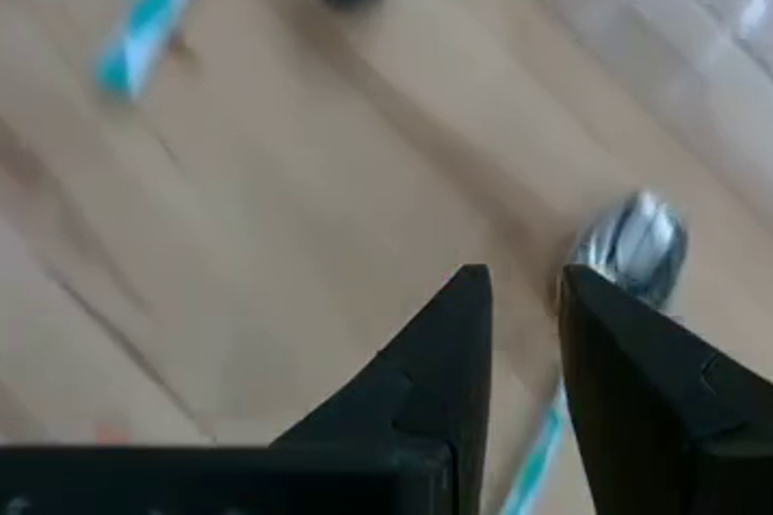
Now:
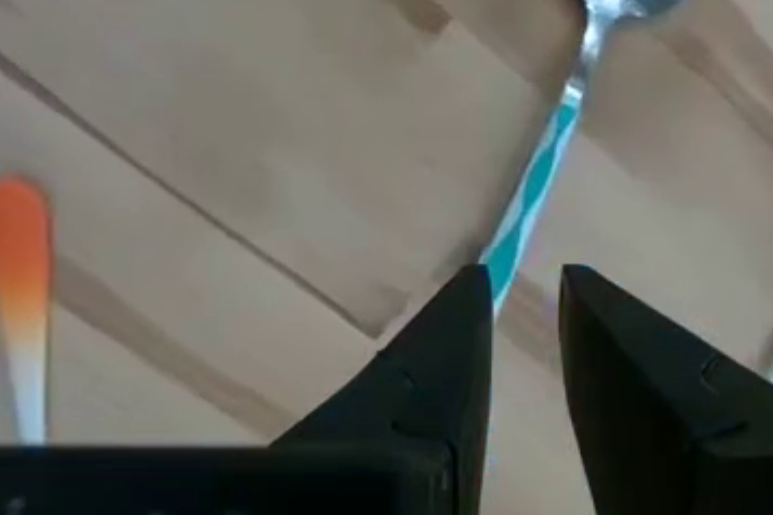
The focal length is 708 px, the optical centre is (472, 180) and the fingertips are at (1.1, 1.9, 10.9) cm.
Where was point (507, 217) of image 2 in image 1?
[506, 506]
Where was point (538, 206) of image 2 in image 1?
[532, 497]
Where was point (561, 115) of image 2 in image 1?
[554, 421]
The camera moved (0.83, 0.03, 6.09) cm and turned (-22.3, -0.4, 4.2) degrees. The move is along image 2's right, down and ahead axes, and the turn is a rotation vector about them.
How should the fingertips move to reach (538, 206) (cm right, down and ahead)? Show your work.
In image 1: (532, 497)
Lens distortion: small
With the camera's turn undone = (532, 497) rotated by (22.3, 0.4, -4.2) degrees = (543, 198)
Shift in y = 198 − 206 = -8 px, too small to triangulate
Estimated depth ≈ 20.1 cm
Right of the camera = (x − centre x) × depth / focal length = (538 − 472) × 20.1 / 708 = 1.9 cm
Down from the camera = (y − centre y) × depth / focal length = (206 − 180) × 20.1 / 708 = 0.7 cm
Offset = (right, down, depth) − fingertips = (1.9, 0.7, 20.1) − (1.1, 1.9, 10.9) = (0.8, -1.2, 9.2) cm
Would the fingertips close on that exact spot? no
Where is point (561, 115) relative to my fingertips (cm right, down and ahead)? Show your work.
In image 1: (554, 421)
Lens distortion: small, but the point shifts too little to triangulate reliably
Estimated depth ≈ 19.7 cm
Right of the camera = (x − centre x) × depth / focal length = (561 − 472) × 19.7 / 708 = 2.5 cm
Down from the camera = (y − centre y) × depth / focal length = (115 − 180) × 19.7 / 708 = -1.8 cm
Offset = (right, down, depth) − fingertips = (2.5, -1.8, 19.7) − (1.1, 1.9, 10.9) = (1.4, -3.7, 8.8) cm
Would the fingertips close on that exact spot? no
